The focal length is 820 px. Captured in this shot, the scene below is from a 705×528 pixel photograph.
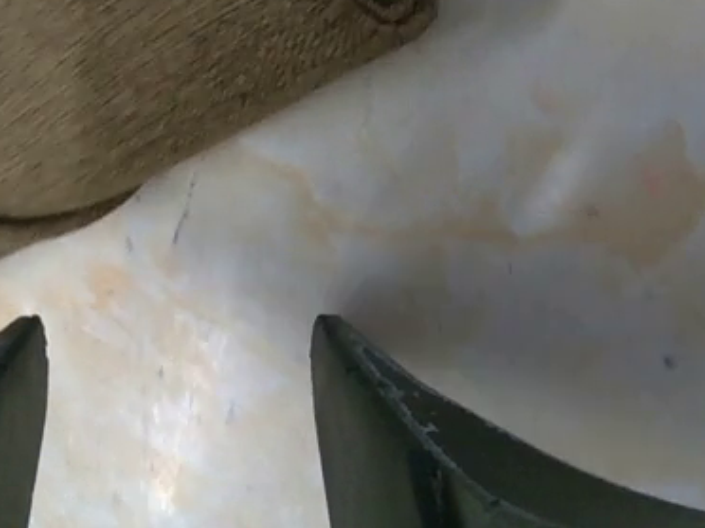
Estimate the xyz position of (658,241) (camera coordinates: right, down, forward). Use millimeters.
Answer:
(42, -3, 123)

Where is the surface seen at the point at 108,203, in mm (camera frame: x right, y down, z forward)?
(-49, -12, 159)

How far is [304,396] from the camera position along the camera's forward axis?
0.166m

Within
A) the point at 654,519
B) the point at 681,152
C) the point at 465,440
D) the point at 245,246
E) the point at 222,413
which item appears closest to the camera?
the point at 654,519

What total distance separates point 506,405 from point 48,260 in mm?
112

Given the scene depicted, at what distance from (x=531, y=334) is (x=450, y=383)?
19mm

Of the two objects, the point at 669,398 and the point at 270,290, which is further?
the point at 270,290

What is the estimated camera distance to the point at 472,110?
128mm

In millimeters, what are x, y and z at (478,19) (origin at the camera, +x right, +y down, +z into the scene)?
(18, -36, 122)

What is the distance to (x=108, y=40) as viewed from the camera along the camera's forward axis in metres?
0.124

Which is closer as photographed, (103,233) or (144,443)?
(103,233)

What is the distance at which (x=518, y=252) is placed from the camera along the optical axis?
133mm

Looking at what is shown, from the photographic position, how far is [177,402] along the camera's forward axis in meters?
0.187

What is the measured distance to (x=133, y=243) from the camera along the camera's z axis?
0.572 feet

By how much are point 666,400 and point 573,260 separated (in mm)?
24

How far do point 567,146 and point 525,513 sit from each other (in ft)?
0.225

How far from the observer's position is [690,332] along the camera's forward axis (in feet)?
0.414

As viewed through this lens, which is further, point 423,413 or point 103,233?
point 103,233

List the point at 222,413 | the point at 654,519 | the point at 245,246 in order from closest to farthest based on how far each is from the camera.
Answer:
1. the point at 654,519
2. the point at 245,246
3. the point at 222,413

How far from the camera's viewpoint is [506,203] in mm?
131

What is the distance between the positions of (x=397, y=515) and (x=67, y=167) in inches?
3.42

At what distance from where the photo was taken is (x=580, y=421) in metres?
0.139

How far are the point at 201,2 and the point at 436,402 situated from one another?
6.5cm
